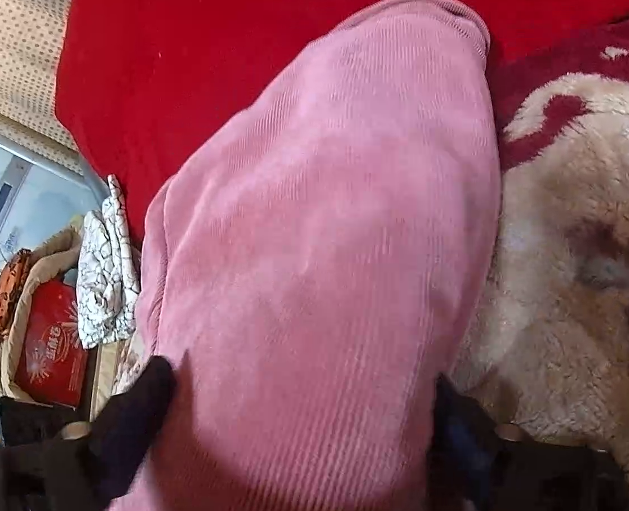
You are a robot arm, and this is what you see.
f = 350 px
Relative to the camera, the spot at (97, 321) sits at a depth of 576 millimetres.
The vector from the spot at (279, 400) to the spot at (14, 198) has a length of 1305 millimetres.
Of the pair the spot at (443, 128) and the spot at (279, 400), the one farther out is the spot at (443, 128).
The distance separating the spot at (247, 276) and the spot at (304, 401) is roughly 44 millimetres.
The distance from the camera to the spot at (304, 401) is 77 millimetres.
